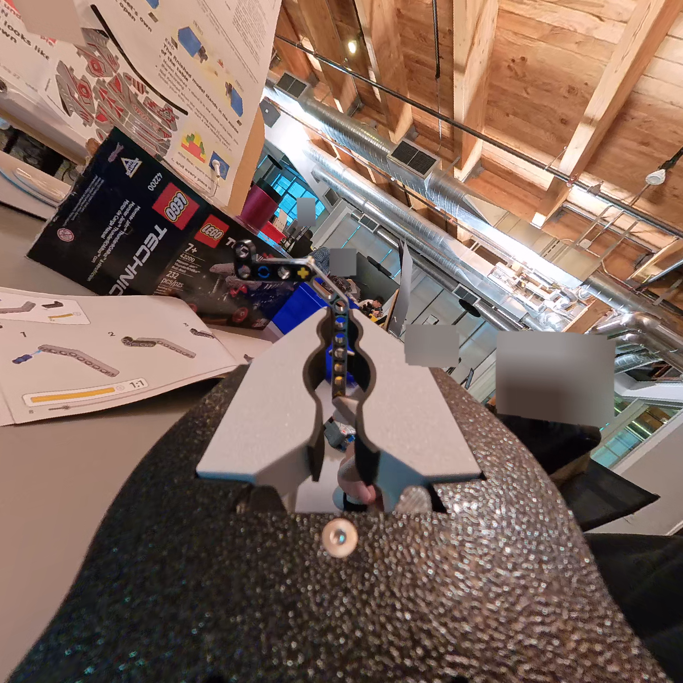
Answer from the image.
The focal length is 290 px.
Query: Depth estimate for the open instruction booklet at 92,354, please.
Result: about 21.0 cm
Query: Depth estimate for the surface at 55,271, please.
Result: about 26.5 cm
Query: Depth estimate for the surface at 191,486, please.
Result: about 6.2 cm
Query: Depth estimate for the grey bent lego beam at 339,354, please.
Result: about 12.3 cm
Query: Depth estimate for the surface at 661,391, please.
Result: about 357.6 cm
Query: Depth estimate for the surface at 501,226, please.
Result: about 348.5 cm
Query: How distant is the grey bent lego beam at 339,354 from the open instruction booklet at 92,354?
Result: about 20.1 cm
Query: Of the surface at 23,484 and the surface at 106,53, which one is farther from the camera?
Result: the surface at 106,53
